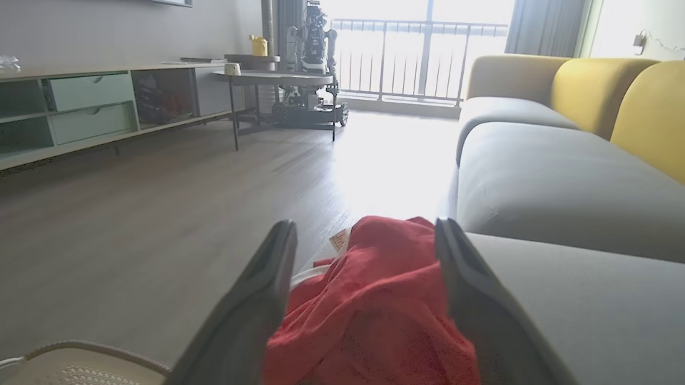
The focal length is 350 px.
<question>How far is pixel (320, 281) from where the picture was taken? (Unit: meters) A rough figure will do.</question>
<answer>Approx. 0.35 meters</answer>
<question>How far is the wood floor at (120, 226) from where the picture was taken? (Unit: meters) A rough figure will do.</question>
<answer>Approx. 1.33 meters</answer>
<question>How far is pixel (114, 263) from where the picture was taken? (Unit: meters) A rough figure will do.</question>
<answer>Approx. 1.11 meters</answer>
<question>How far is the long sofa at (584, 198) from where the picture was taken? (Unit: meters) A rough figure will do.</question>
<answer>Approx. 0.70 meters</answer>
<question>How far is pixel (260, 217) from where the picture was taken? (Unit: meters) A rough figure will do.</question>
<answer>Approx. 1.41 meters</answer>
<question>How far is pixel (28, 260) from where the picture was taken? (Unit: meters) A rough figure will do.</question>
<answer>Approx. 1.12 meters</answer>
